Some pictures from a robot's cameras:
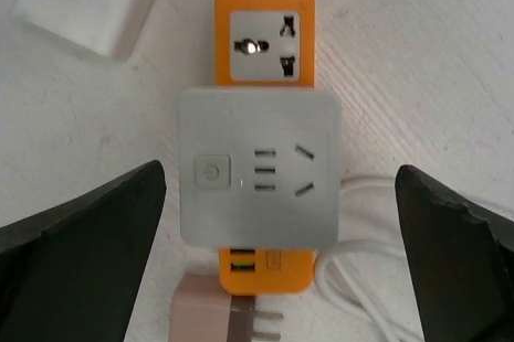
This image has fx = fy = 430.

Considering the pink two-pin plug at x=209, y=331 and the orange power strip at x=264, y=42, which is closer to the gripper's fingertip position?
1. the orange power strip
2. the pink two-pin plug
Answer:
1
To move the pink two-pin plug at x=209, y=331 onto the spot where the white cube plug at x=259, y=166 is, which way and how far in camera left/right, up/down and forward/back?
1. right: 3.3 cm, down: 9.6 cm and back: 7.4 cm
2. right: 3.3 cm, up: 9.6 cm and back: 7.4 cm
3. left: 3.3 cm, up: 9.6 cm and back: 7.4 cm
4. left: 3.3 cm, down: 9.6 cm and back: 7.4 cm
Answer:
2
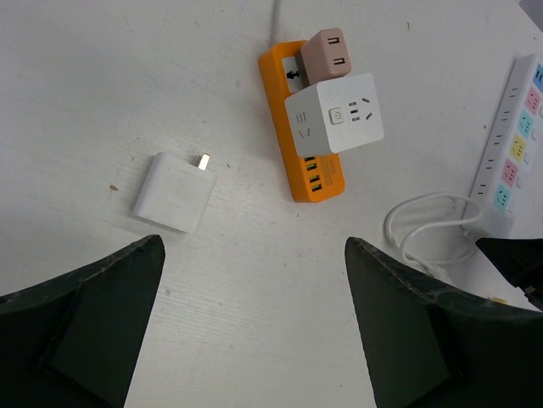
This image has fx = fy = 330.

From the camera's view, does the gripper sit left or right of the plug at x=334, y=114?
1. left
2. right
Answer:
1
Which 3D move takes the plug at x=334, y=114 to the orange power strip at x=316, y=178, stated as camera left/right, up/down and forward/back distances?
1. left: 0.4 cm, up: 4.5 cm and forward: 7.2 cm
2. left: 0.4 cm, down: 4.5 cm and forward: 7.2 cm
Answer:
2
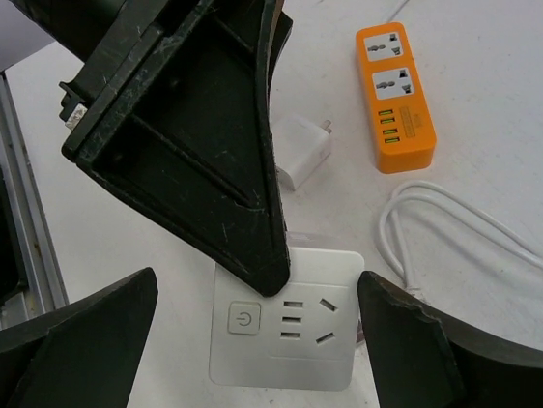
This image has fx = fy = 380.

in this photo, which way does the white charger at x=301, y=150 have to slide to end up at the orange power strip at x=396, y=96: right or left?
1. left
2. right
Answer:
2
